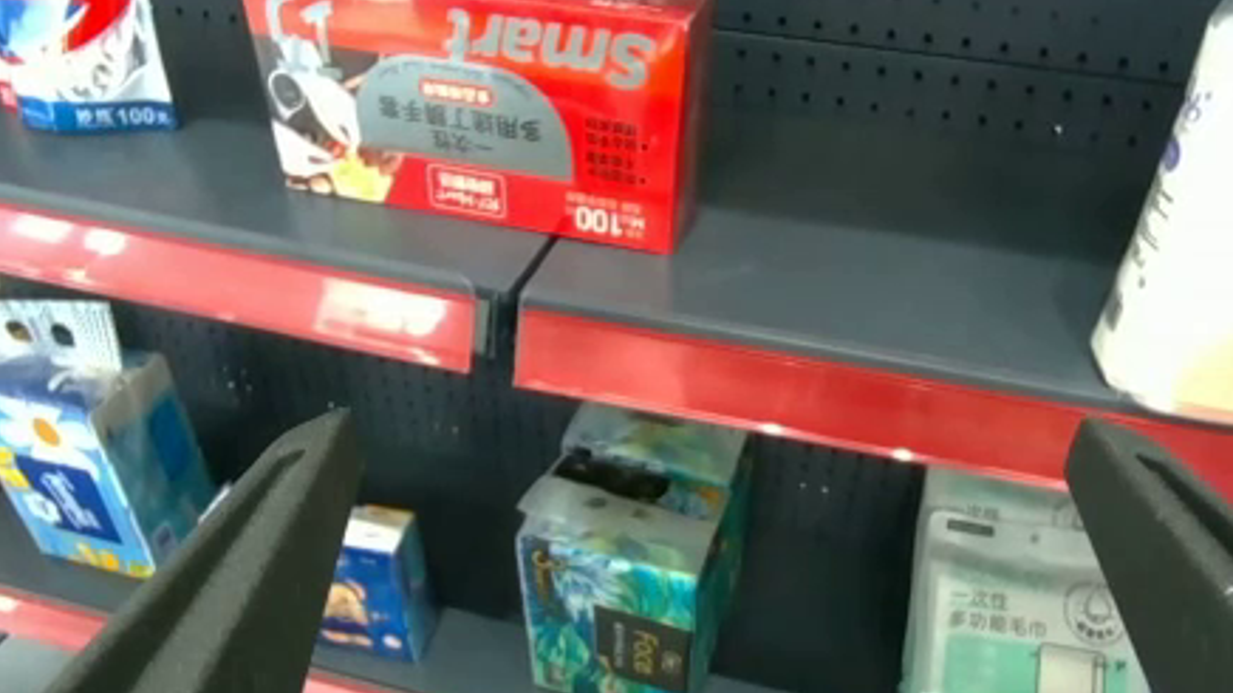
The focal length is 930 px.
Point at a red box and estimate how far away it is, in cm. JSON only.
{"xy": [484, 83], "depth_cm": 45.8}
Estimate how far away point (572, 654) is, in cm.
68.0
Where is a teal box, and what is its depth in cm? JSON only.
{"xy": [80, 428], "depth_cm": 66.4}
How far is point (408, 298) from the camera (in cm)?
46.2
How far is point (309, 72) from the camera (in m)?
0.476
